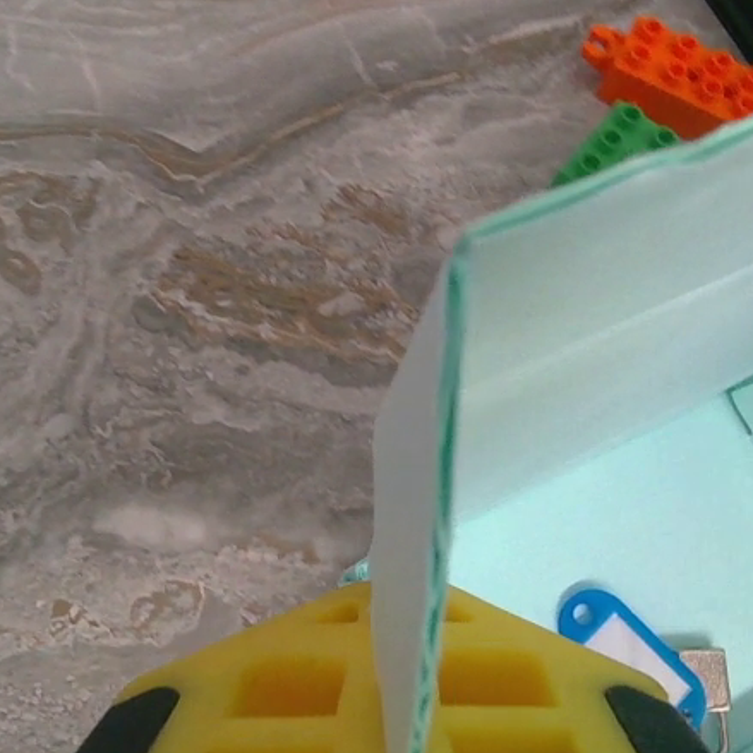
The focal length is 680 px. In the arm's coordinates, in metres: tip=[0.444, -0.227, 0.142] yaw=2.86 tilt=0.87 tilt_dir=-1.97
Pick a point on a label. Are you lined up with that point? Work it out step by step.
Label: pixel (626, 628)
Going straight down, the gripper lands at: (334, 643)
Gap right in the image: about 0.087 m
Gap up in the image: about 0.003 m
Image right, in the arm's axes = (cos(yaw), sin(yaw)) = (cos(2.86), sin(2.86)) = (-0.961, 0.278)
Image up, in the arm's axes = (-sin(yaw), cos(yaw)) = (-0.278, -0.961)
Move = gap right * image right + gap up * image up = 0.087 * (-0.961, 0.278) + 0.003 * (-0.278, -0.961) = (-0.084, 0.021) m
Target = tip + move = (0.444, -0.227) + (-0.084, 0.021) = (0.360, -0.206) m
Distance to move = sqrt((-0.084)^2 + 0.021^2) = 0.087 m
Lined up (within 0.02 m)? 0.087 >= 0.02, so no
